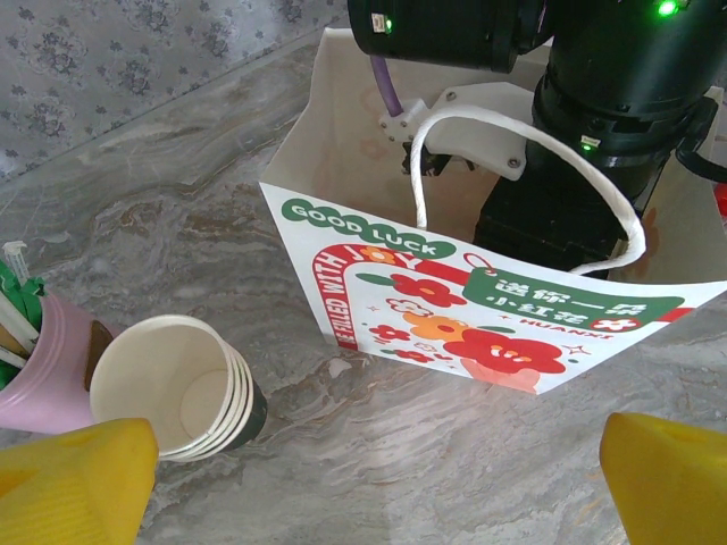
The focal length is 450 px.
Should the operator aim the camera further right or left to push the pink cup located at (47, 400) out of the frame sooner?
right
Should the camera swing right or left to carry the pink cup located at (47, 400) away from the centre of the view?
right
